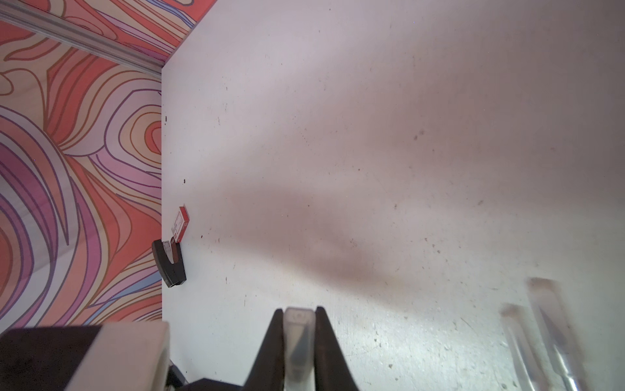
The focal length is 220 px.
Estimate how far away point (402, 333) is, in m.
0.187
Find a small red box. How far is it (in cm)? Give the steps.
Location: (181, 222)
Edge pixels: (174, 239), (185, 210)
Size in pixels = sqrt((185 - 174)^2 + (239 - 210)^2) = 31 px
True size: about 6.9 cm
Depth = focal length * true size / size in pixels = 220 * 6.9 / 31 = 49.0 cm
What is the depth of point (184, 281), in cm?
47.4
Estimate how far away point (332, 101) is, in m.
0.237
